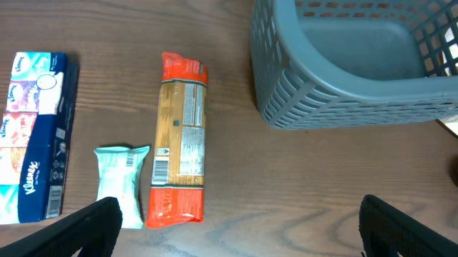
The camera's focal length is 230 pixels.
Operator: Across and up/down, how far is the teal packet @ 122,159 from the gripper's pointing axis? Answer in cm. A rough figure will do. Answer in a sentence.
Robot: Shift 17 cm left and 13 cm down.
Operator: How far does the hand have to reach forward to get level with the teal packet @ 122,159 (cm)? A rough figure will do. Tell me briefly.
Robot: The teal packet @ 122,159: 23 cm.
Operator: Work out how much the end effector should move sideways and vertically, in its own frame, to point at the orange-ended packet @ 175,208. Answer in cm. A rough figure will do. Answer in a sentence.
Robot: Go 8 cm left and 20 cm down.
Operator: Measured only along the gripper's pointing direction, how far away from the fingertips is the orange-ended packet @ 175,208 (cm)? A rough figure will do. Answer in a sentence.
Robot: The orange-ended packet @ 175,208 is 20 cm ahead.
